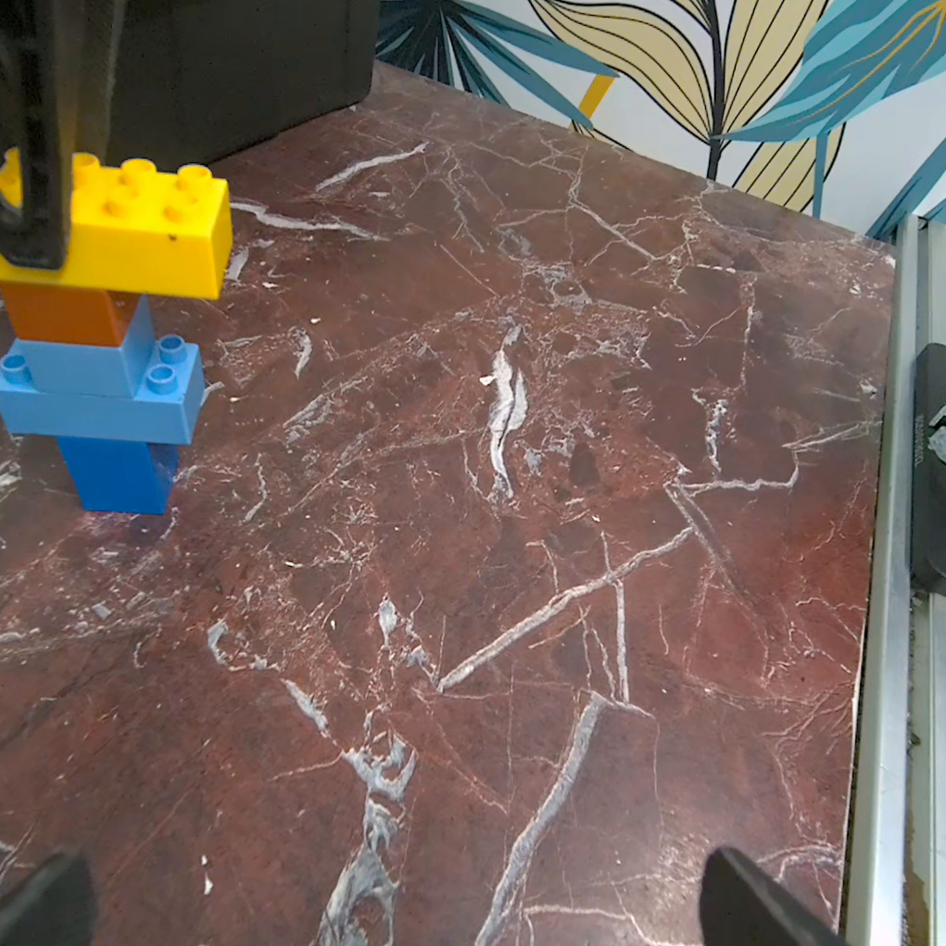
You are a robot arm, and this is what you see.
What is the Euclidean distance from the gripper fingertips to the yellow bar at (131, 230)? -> That's about 15.9 cm.
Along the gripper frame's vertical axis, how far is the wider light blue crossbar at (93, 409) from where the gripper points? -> Move 2.3 cm up.
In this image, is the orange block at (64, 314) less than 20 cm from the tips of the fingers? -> yep
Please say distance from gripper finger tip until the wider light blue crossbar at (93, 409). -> Roughly 17.9 cm.
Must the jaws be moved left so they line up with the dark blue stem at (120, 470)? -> yep
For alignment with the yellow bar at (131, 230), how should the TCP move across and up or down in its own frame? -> Shift 7.0 cm left and 7.7 cm up.
